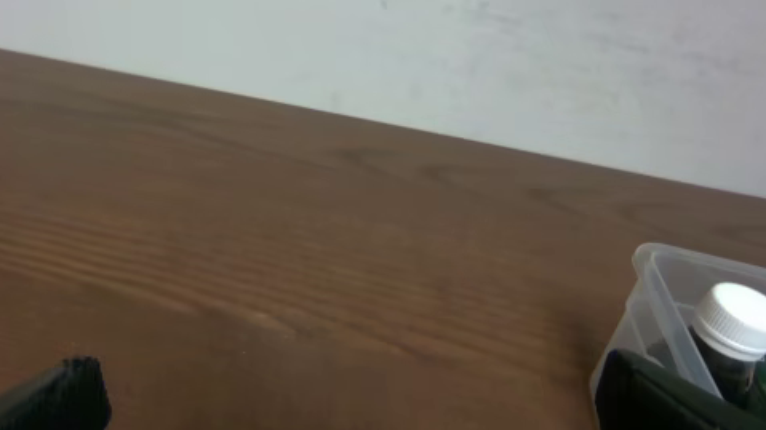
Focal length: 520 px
**How far does the hand have to reach forward to get level with the white cap?**
Roughly 0.10 m.

**Left or right: which way must the jaws travel to line up with the white cap?**
Right.

